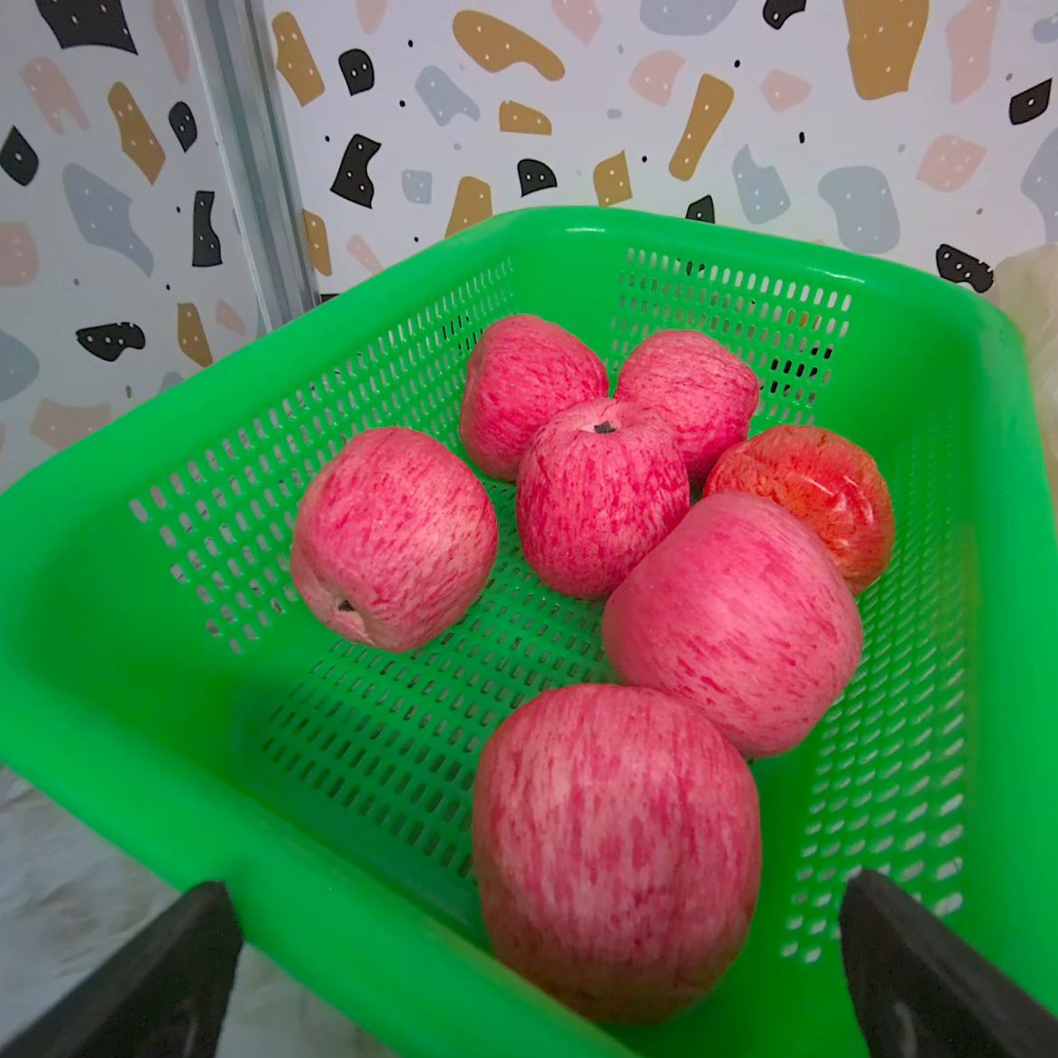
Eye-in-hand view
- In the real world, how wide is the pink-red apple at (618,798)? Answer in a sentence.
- The real-world width of the pink-red apple at (618,798) is close to 2.4 in.
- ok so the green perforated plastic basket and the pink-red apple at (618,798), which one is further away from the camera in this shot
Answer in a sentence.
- In terms of distance to the camera, between the green perforated plastic basket and the pink-red apple at (618,798) the larger belongs to the green perforated plastic basket.
